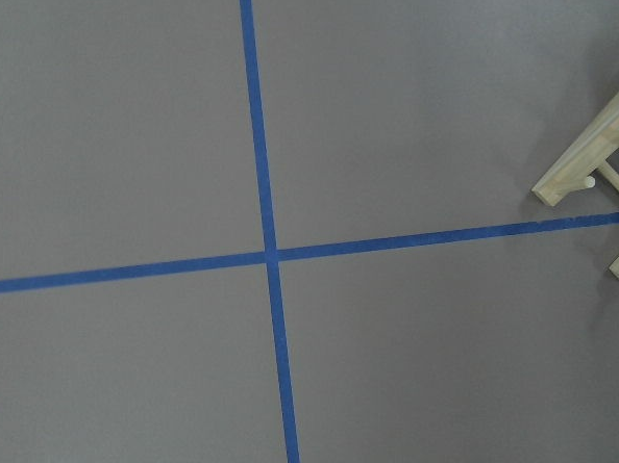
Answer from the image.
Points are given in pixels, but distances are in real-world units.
The spot at pixel (271, 140) and the spot at pixel (121, 73) sit about 0.131 m from each other.
The distance from the camera to the spot at pixel (79, 151) is 0.383 m.
A string stretched from the spot at pixel (79, 151) to the spot at pixel (326, 420) would measure 0.298 m.
Along the camera's viewing axis, the spot at pixel (158, 404) is 0.388 m out.
Looking through the camera, the spot at pixel (121, 73) is about 0.387 m away.
Taking depth into account, the spot at pixel (22, 224) and the spot at pixel (110, 209) are 0.069 m apart.
From the look of it, the spot at pixel (22, 224) is 0.377 m from the camera.
